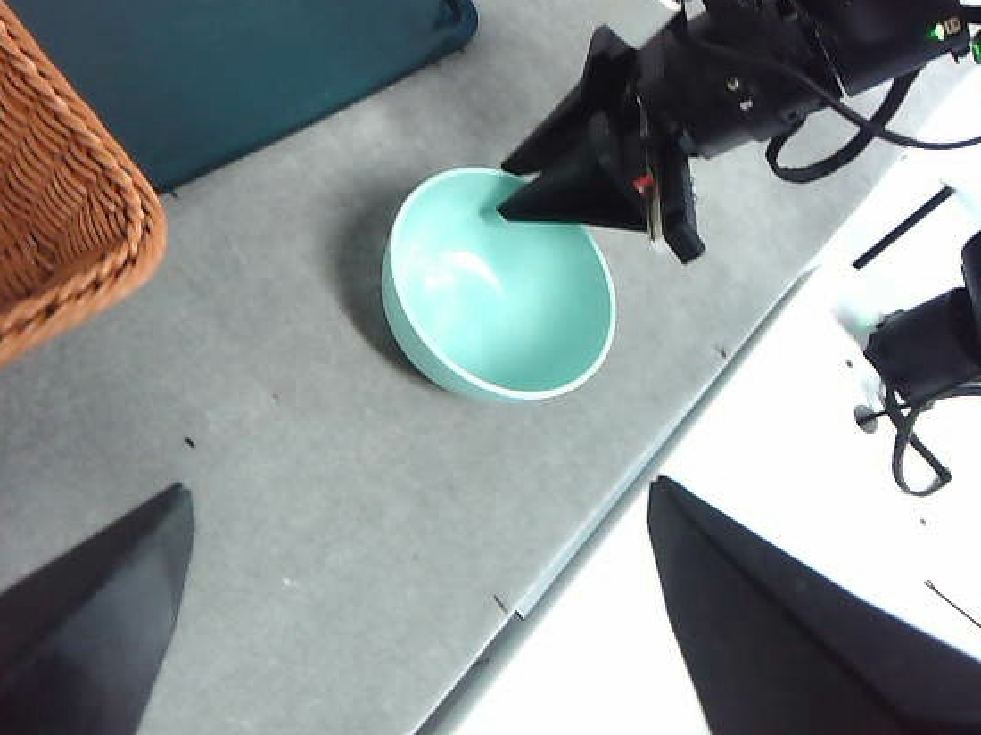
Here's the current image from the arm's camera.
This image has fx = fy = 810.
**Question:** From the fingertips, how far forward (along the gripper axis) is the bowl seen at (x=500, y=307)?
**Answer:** Approx. 0.308 m.

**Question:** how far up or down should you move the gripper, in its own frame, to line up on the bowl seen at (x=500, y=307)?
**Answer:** Down 0.083 m.

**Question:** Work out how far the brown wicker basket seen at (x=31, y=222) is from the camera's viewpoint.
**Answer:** Approx. 0.345 m.

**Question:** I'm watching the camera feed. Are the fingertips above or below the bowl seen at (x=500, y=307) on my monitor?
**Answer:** Below.

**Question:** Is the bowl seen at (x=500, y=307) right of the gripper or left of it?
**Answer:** Right.

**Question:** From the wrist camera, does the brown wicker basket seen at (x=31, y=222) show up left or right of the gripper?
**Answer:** Left.

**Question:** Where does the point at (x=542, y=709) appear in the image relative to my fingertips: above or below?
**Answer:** Below.

